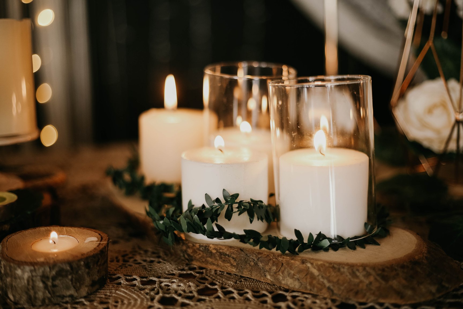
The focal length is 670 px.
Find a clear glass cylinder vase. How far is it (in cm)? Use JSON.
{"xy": [324, 154], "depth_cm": 52.4}
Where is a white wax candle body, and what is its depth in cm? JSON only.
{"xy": [227, 178], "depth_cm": 53.4}
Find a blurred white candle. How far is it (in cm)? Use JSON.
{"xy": [168, 136], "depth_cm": 67.5}
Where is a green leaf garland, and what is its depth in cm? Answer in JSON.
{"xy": [231, 206], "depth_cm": 52.7}
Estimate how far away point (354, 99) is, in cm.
52.0
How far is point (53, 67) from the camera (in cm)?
91.5
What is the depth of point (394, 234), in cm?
53.6
